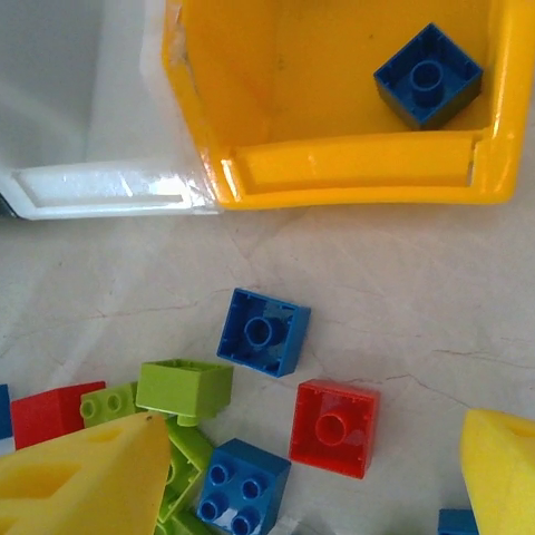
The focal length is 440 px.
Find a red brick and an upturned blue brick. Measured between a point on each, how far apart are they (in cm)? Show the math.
Red brick: pixel (334, 427), depth ≈ 18.2 cm
Upturned blue brick: pixel (264, 331), depth ≈ 19.9 cm
Gap in the image plane ≈ 4.8 cm
Depth gap = 19.9 - 18.2 = 1.7 cm
Straight-line distance = √(gap in the image plane² + depth gap²) = √(4.8² + 1.7²) = 5.1 cm
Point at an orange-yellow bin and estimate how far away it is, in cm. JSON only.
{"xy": [344, 167], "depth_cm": 16.9}
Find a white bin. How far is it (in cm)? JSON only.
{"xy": [55, 112], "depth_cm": 23.9}
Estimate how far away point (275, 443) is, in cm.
20.5
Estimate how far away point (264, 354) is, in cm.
20.0
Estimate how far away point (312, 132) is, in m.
0.21
